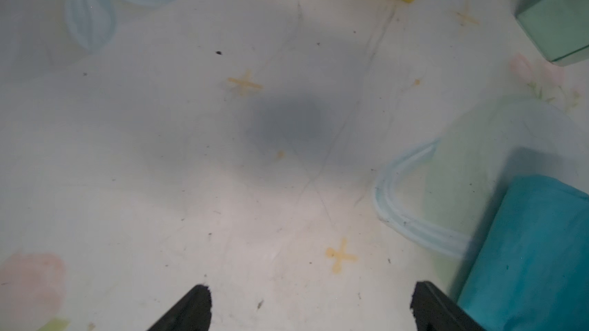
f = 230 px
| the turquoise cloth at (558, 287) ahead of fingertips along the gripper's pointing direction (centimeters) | 4.7 |
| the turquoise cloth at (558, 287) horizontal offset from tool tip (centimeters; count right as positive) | 18.1 |
